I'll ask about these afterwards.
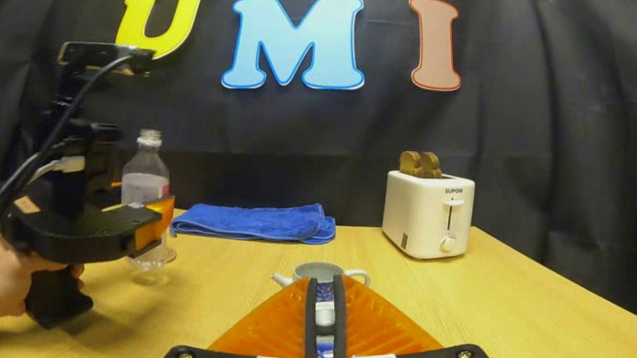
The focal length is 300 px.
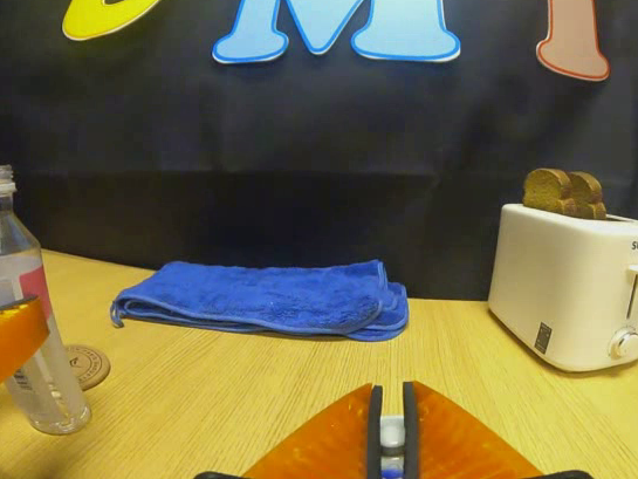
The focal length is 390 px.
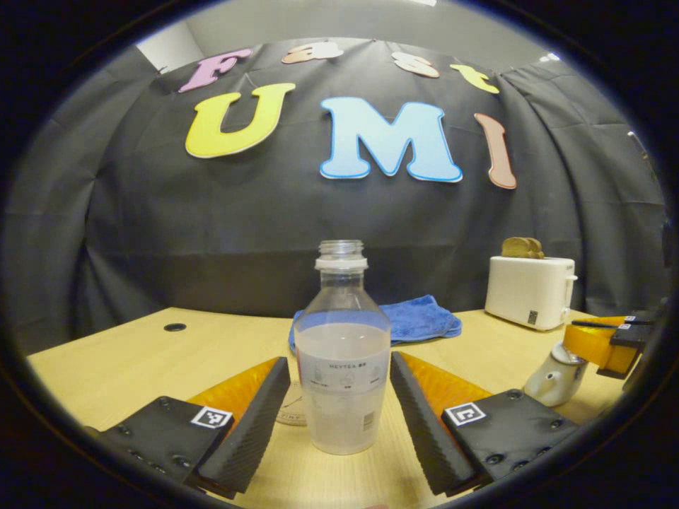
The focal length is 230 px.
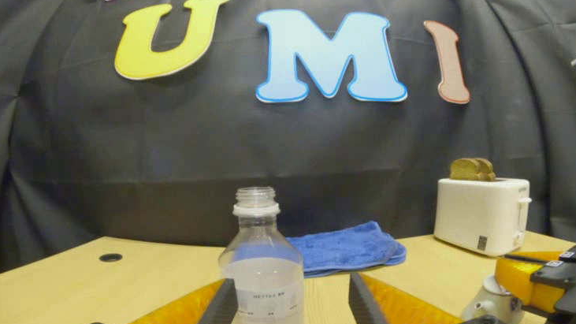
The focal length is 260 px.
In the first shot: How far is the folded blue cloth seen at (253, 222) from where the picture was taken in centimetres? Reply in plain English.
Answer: The folded blue cloth seen at (253, 222) lies at roughly 57.3 cm from the camera.
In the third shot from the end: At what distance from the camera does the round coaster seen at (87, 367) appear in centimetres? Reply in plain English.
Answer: Along the camera's viewing axis, the round coaster seen at (87, 367) is 25.4 cm out.
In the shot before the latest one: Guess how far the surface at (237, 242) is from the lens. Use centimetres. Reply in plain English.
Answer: Along the camera's viewing axis, the surface at (237, 242) is 54.9 cm out.
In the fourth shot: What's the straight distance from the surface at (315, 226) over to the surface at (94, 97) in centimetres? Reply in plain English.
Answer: In the real scene, the surface at (315, 226) and the surface at (94, 97) are separated by 78.1 cm, point to point.
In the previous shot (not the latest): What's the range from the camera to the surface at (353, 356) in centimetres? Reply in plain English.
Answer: Seen from the camera, the surface at (353, 356) lies at a depth of 11.7 cm.
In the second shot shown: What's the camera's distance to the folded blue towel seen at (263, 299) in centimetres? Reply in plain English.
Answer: Relative to the camera, the folded blue towel seen at (263, 299) sits at a depth of 40.0 cm.
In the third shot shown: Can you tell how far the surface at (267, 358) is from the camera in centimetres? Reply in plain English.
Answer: The distance from the camera to the surface at (267, 358) comes out to 34.8 cm.
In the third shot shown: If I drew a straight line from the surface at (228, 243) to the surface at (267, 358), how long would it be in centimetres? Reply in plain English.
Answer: Straight-line distance, the surface at (228, 243) to the surface at (267, 358): 35.7 cm.
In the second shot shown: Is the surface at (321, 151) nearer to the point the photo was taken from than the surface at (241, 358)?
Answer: no
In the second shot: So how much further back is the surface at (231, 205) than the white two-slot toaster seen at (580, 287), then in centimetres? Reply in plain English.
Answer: Along the viewing axis, the surface at (231, 205) lies beyond the white two-slot toaster seen at (580, 287) by 24.3 cm.
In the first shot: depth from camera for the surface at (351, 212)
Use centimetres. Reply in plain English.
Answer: The range from the camera to the surface at (351, 212) is 67.6 cm.
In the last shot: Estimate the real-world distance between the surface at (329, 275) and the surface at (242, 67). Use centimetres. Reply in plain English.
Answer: A straight line from the surface at (329, 275) to the surface at (242, 67) would be 59.3 cm long.
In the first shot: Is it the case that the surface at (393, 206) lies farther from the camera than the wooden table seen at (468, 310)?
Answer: yes
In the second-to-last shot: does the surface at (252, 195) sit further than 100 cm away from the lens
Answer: no
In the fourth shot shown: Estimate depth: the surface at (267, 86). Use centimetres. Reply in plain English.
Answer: The distance between the lens and the surface at (267, 86) is 61.1 cm.
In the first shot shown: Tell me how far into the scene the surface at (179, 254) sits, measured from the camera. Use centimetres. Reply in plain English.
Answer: Measured from the camera, the surface at (179, 254) is 43.4 cm away.
